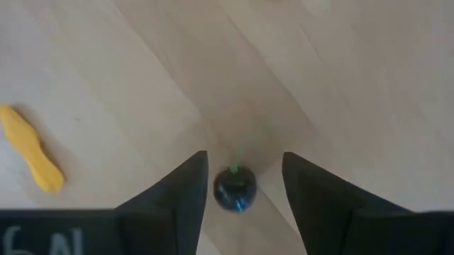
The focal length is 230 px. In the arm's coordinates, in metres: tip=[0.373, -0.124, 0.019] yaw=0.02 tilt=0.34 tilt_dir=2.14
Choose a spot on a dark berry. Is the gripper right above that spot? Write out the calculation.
Dark berry: pixel (234, 190)
Spot straight below the gripper: (252, 154)
Error right in the picture ≈ -0.008 m
Error up in the picture ≈ -0.017 m
Picture right, in the arm's axes = (cos(yaw), sin(yaw)) = (cos(0.02), sin(0.02)) = (1.000, 0.020)
Picture up, in the arm's axes = (-sin(yaw), cos(yaw)) = (-0.020, 1.000)
Move = error right * picture right + error up * picture up = -0.008 * (1.000, 0.020) + (-0.017) * (-0.020, 1.000) = (-0.008, -0.017) m
Goal = tip + move = (0.373, -0.124) + (-0.008, -0.017) = (0.365, -0.141) m
Length of the move = sqrt((-0.008)^2 + (-0.017)^2) = 0.019 m
Lined up (within 0.02 m)? 0.019 < 0.02, so yes
